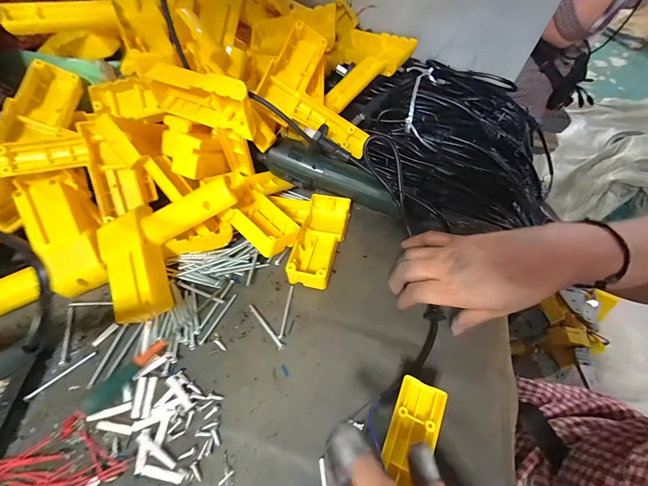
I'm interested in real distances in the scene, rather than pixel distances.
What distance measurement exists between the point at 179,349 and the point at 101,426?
7.8cm

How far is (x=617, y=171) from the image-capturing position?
118.7cm

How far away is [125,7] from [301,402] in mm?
471

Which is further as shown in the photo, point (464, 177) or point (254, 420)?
point (464, 177)

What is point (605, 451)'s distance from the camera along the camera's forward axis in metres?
0.240

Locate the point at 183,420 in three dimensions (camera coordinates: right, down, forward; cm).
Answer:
(-11.6, 14.7, 24.7)

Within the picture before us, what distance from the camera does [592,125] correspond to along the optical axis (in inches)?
53.31

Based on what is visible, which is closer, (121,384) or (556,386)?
(121,384)

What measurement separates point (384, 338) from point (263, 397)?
0.124 m

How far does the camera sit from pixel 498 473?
0.232 metres

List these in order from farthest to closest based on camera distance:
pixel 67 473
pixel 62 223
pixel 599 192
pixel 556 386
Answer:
1. pixel 599 192
2. pixel 556 386
3. pixel 62 223
4. pixel 67 473

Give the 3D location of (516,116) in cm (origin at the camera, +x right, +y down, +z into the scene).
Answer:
(30.7, -20.3, 47.5)

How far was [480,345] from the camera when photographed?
0.293 metres

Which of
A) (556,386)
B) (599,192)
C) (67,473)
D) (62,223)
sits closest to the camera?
(67,473)

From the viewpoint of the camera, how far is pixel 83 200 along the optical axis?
321 millimetres

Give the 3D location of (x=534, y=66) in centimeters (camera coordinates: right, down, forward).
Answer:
(57.9, -48.5, 81.9)

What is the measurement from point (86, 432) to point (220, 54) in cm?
36.6

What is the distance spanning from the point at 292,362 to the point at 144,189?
0.265m

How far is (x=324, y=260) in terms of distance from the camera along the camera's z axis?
333 millimetres

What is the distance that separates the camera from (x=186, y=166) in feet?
0.999

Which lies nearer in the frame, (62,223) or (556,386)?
(62,223)

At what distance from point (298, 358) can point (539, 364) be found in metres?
0.973

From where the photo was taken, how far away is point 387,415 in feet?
0.817
